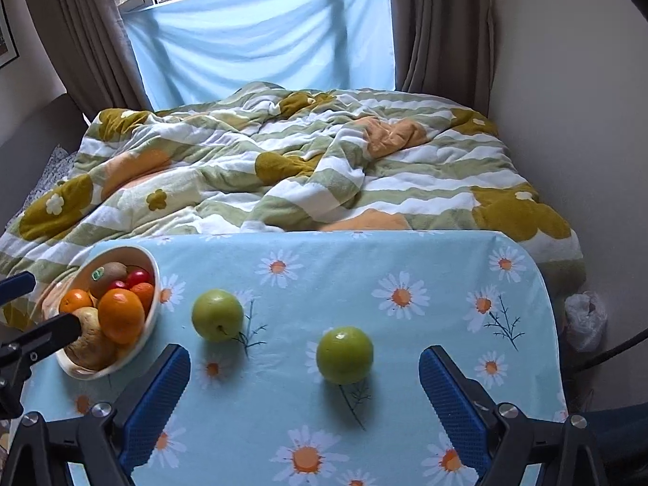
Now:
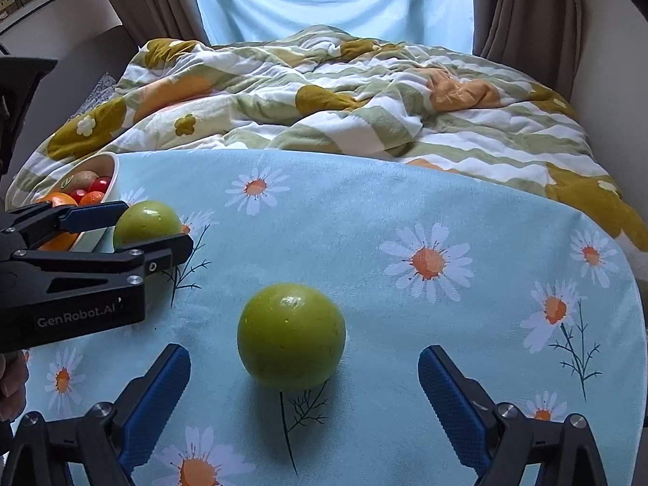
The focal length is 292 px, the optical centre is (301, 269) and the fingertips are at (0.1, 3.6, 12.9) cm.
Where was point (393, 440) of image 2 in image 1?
[412, 396]
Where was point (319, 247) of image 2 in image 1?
[336, 301]
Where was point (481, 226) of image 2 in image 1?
[429, 265]
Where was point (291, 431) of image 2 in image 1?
[354, 409]
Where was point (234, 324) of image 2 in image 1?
[299, 359]
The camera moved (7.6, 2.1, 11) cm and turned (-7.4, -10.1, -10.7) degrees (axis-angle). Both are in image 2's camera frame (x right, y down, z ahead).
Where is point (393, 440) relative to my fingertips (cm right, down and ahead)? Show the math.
Same point in image 1: (412, 396)
Lens distortion: too large to triangulate
Estimated depth ~ 12.6 cm
Right of the camera ~ 4.7 cm
Down from the camera ~ 8.8 cm
Offset = (right, down, depth) - fingertips = (4.7, 8.8, 12.6) - (0.1, 3.6, 12.9) = (4.6, 5.2, -0.3) cm
If I closed now, would that point be between the fingertips? no
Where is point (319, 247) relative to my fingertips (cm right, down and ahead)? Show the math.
Same point in image 1: (336, 301)
Lens distortion: small
Without the rotation = (336, 301) rotated by (7.4, 10.1, 10.7) degrees = (386, 275)
Parallax in x = 386 - 319 = 67 px
Pixels from centre = 386 - 301 = 85 px
Depth = (focal length * move right - pixels from centre * move ahead) / parallax = (292 * 7.6 - 85 * 11) / 67 = (2219.2 - 935) / 67 = 1284.2 / 67 = 19.2 cm
Right of the camera = (x - centre x) * depth / focal length = (319 - 301) * 19.2 / 292 = 1.2 cm
Down from the camera = (y - centre y) * depth / focal length = (247 - 269) * 19.2 / 292 = -1.4 cm
Offset = (right, down, depth) - fingertips = (1.2, -1.4, 19.2) - (0.1, 3.6, 12.9) = (1.1, -5.0, 6.3) cm
If I closed now, would that point be between the fingertips? no
